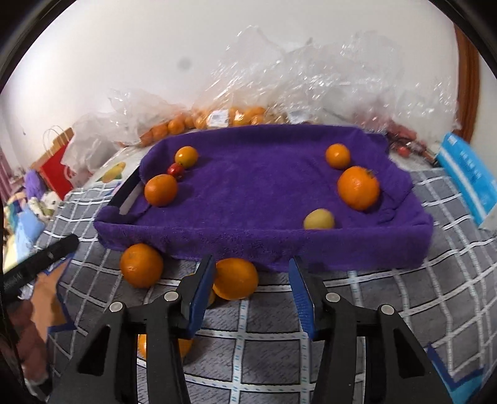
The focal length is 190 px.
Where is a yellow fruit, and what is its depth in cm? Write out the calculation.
Position in the image: (319, 219)
Endpoints: (304, 219), (334, 219)
Apparent size = 334 − 304 = 30 px
Actual size ≈ 2.5 cm
Depth = focal length × actual size ÷ apparent size = 190 × 2.5 ÷ 30 = 15.8 cm
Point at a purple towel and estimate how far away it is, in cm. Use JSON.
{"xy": [264, 193], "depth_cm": 20.8}
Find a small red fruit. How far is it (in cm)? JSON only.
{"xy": [175, 169], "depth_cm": 23.7}
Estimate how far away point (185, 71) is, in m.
0.374
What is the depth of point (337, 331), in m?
0.051
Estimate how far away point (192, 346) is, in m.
0.107
